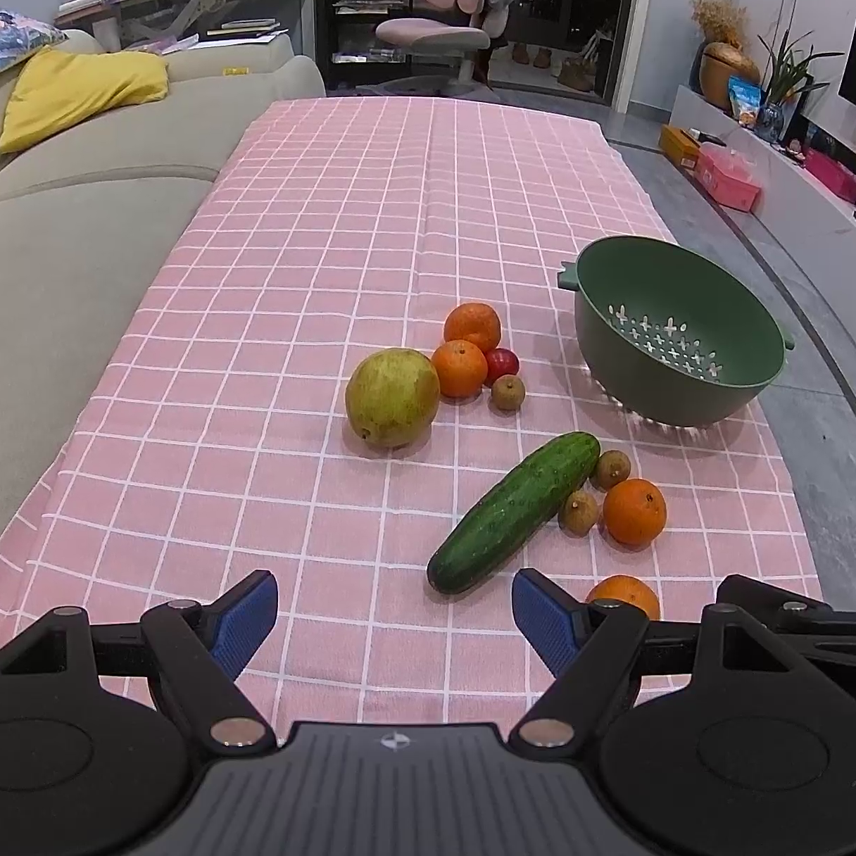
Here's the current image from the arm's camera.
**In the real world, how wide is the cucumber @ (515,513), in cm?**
Roughly 3.5 centimetres

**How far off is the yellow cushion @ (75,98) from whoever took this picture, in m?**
Roughly 0.868 metres

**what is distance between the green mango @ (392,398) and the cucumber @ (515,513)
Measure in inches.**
Roughly 3.9 inches

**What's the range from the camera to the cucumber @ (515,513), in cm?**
Roughly 28.0 centimetres

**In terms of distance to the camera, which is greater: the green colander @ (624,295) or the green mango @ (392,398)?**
The green colander

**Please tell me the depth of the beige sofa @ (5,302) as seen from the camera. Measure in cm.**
Roughly 48.8 centimetres

